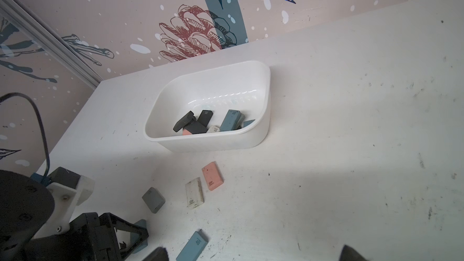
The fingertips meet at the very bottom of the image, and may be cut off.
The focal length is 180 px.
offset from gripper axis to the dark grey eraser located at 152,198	left: 7.3 inches / down: 4.8 inches
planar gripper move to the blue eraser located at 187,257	left: 3.7 inches / down: 5.8 inches
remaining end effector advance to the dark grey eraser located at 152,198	7.6 inches
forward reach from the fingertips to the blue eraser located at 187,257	4.0 inches
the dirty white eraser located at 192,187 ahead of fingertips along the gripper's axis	7.5 inches
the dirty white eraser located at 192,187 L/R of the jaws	left
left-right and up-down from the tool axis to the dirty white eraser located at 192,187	left: 4.2 inches / down: 3.8 inches
